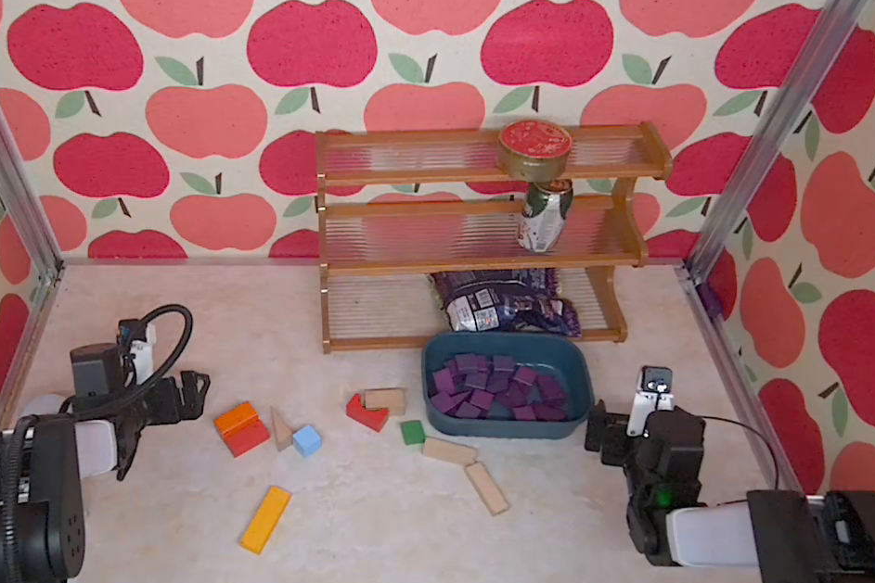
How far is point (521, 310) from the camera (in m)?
1.054
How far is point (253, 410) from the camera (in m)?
1.019
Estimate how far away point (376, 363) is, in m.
1.098
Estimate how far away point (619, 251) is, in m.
1.085
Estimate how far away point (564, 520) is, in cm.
92.6
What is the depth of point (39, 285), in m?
1.268
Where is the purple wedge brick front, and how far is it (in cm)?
(443, 384), 104.0 cm
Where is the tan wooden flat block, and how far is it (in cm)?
(442, 449), 98.9 cm
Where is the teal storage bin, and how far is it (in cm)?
(570, 358), 103.5 cm
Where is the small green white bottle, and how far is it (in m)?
(541, 225), 0.984 m
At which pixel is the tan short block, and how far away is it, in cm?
(395, 399), 102.8 cm
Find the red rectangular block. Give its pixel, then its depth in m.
(241, 439), 0.998 m
